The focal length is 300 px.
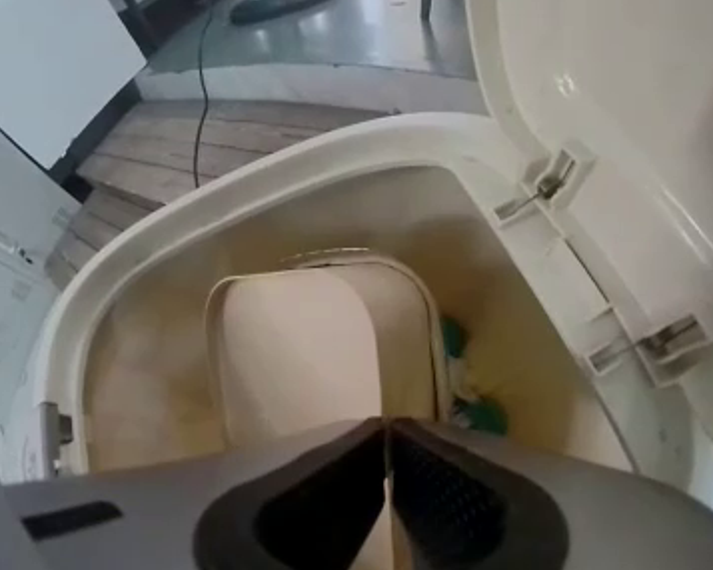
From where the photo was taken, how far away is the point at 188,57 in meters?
0.771

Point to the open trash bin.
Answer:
(136, 373)

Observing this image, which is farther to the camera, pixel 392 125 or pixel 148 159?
pixel 148 159

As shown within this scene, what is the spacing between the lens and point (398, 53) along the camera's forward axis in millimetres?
514

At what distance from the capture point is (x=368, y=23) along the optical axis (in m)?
0.603

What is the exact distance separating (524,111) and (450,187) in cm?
5.0

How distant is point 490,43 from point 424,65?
51.0 cm

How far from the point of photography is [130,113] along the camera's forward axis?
0.910 metres

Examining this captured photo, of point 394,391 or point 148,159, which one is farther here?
point 148,159

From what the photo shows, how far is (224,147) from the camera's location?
2.126 feet

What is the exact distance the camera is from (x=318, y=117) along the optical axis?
2.020 feet

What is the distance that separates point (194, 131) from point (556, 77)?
87.8 centimetres

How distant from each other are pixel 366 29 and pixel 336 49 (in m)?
0.110

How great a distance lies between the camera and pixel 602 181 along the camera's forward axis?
0.080 m

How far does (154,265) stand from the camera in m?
0.144

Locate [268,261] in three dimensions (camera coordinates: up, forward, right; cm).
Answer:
(1.3, 16.8, -5.0)

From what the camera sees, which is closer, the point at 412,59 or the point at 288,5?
the point at 412,59

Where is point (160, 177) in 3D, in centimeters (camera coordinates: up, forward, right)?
(26.1, 67.0, -49.1)
